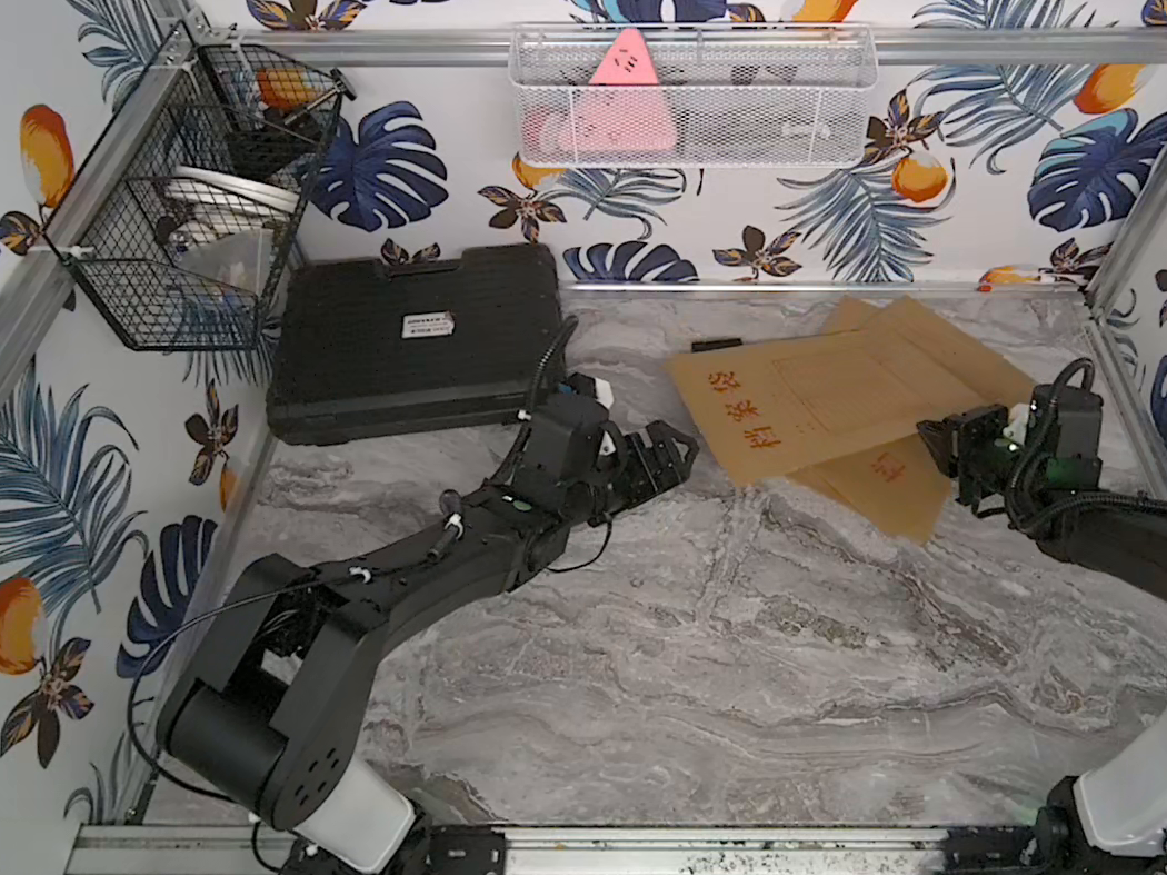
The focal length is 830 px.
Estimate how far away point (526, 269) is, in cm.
118.8
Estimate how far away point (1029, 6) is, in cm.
93.4
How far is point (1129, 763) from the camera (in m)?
0.60
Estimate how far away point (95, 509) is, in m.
0.81
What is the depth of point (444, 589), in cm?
56.9
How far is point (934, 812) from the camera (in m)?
0.80
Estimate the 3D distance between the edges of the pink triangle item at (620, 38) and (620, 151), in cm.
12.0
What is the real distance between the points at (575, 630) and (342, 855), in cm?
34.0
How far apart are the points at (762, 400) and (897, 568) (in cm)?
25.2
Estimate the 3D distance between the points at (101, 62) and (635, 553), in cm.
75.0
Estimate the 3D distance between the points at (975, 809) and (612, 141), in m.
0.78
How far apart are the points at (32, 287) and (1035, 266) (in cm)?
123.7
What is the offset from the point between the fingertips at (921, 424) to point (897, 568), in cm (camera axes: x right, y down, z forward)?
-3.0, 16.8, -0.5
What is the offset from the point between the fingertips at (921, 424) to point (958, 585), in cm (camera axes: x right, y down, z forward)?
3.6, 18.3, -2.1
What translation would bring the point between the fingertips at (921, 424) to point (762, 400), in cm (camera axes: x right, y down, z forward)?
-17.9, -2.6, 5.4
